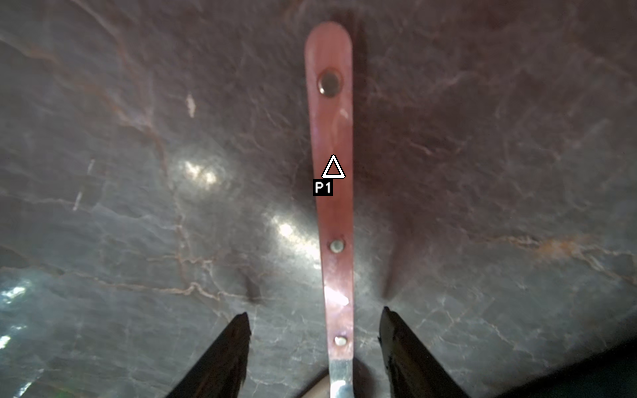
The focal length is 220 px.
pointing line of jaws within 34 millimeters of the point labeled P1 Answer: No
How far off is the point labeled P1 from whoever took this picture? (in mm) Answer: That's 66 millimeters.
